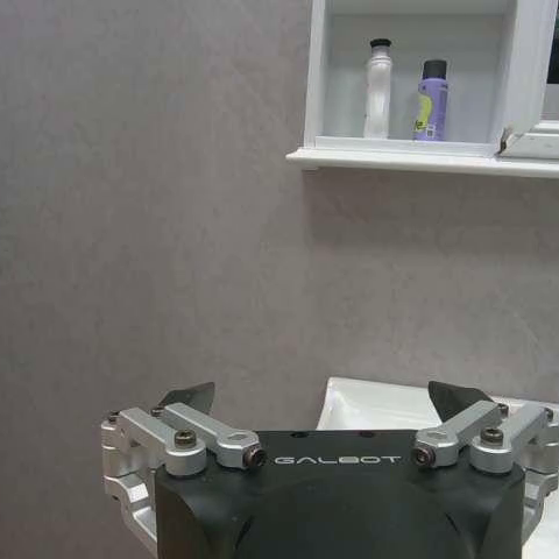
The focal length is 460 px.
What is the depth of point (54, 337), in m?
0.909
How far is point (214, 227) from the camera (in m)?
0.823
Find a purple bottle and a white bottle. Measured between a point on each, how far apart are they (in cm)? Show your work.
Purple bottle: at (432, 86), depth: about 66.6 cm
White bottle: at (381, 64), depth: about 67.0 cm
Offset in the image plane: about 8.2 cm
Depth offset = 67.0 - 66.6 = 0.4 cm
Distance = sqrt(offset in the image plane^2 + depth offset^2) = sqrt(8.2^2 + 0.4^2) = 8.2 cm
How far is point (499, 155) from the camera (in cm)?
62.6
